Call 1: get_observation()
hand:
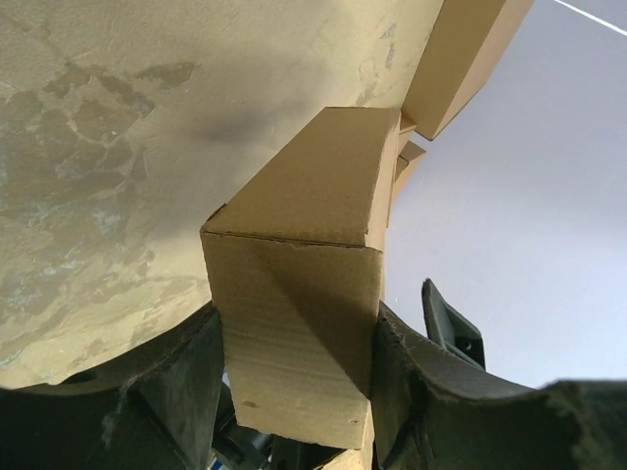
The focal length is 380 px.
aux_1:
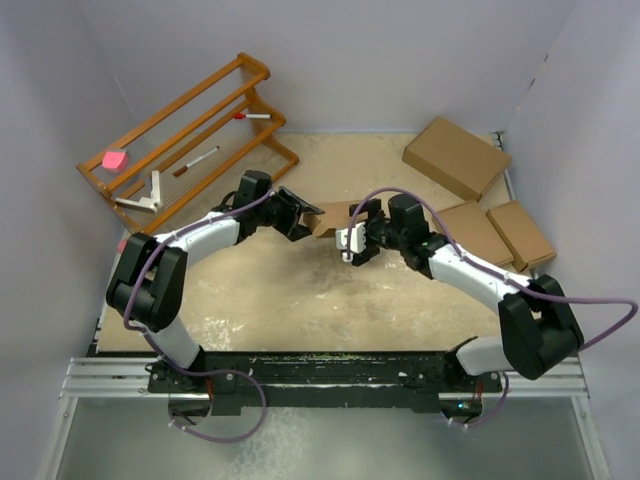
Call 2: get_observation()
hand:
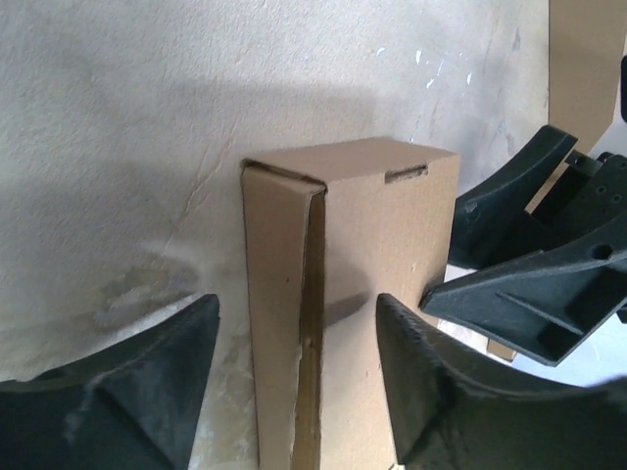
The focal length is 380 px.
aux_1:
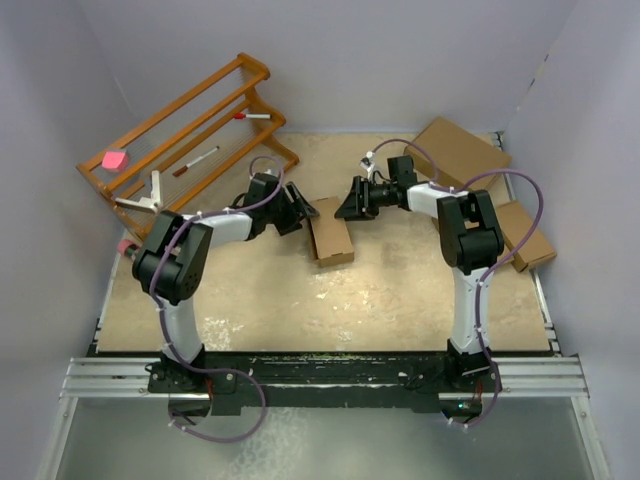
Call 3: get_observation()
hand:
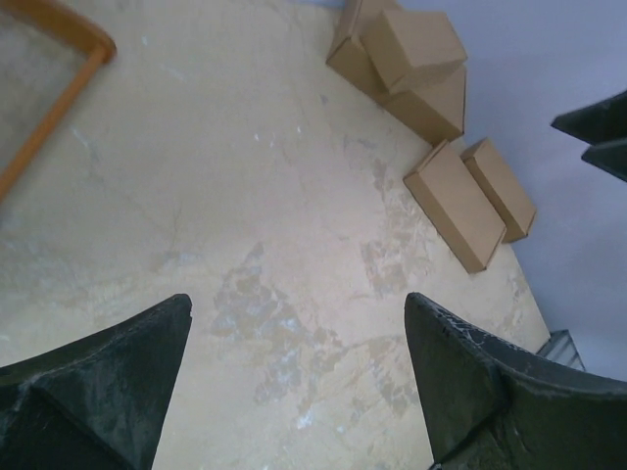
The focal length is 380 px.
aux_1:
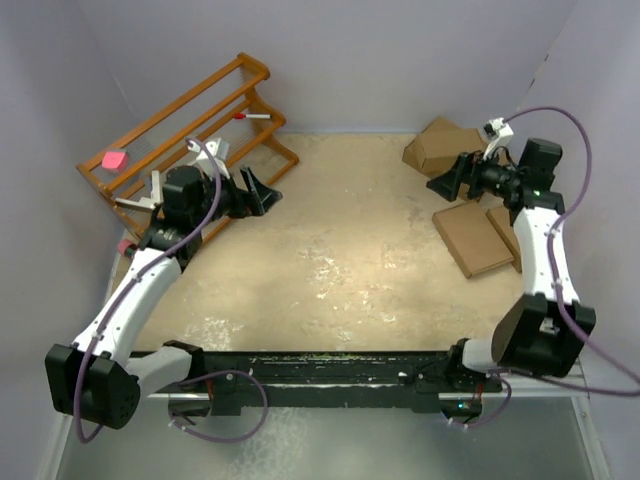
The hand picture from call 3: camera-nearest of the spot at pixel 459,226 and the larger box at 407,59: The larger box at 407,59
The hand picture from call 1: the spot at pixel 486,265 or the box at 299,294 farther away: The spot at pixel 486,265
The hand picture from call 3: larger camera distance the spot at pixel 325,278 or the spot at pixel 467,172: The spot at pixel 467,172
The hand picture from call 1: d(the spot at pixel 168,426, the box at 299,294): 5.2 cm
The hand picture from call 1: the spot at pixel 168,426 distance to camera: 7.5 cm
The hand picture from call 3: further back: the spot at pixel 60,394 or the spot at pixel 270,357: The spot at pixel 270,357
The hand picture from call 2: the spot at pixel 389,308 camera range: 12.7 cm
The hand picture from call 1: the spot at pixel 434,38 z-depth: 44.8 cm
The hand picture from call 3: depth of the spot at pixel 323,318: 45.9 cm
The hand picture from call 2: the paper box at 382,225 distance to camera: 14.5 cm
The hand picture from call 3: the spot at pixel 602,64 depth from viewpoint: 62.5 cm
